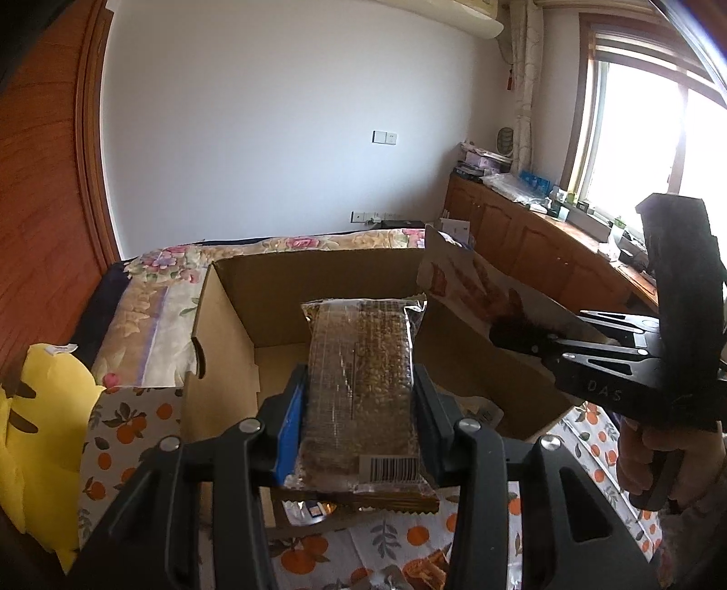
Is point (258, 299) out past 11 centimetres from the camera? yes
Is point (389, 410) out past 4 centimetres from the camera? yes
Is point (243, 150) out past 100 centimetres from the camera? yes
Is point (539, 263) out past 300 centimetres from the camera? no
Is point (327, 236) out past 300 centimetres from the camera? no
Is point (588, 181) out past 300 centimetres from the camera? no
